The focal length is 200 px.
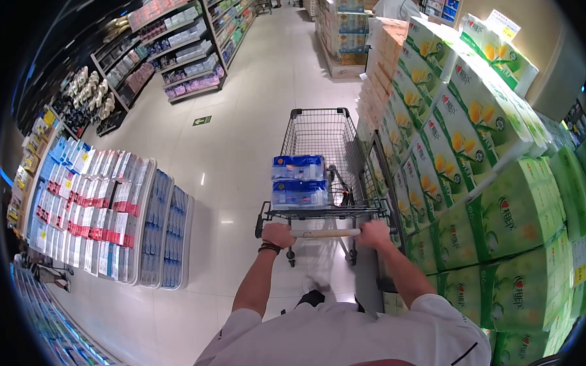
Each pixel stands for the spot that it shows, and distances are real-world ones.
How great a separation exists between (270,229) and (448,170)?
0.64 meters

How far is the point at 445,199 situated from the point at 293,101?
224.6 cm

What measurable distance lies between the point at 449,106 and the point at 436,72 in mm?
140

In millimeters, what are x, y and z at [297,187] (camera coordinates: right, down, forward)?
(15, 16, 741)

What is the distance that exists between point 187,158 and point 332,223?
1.76m

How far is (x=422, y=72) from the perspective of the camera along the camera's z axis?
576mm

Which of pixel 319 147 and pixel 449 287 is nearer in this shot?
pixel 449 287

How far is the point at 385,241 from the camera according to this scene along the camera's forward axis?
0.57 m

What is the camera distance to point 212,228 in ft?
5.67

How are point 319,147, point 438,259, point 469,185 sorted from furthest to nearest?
1. point 319,147
2. point 438,259
3. point 469,185

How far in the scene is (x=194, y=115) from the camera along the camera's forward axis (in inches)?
96.48

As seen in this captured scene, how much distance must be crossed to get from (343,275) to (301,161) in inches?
42.48

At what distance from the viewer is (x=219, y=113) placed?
94.93 inches

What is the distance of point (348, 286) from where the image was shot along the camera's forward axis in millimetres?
1372

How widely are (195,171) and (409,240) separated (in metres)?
2.07

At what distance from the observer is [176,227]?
148.7 centimetres

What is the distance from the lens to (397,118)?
878 millimetres

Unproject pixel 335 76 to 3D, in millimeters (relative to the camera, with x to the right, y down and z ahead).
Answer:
(575, -1503, 2503)

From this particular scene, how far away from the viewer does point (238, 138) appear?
222.4cm

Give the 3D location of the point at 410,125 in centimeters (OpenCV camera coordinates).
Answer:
(52.0, -26.1, 75.9)

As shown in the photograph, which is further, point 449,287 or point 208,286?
point 208,286

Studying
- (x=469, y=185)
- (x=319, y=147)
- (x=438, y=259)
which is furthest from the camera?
(x=319, y=147)

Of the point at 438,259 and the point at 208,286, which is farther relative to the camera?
the point at 208,286
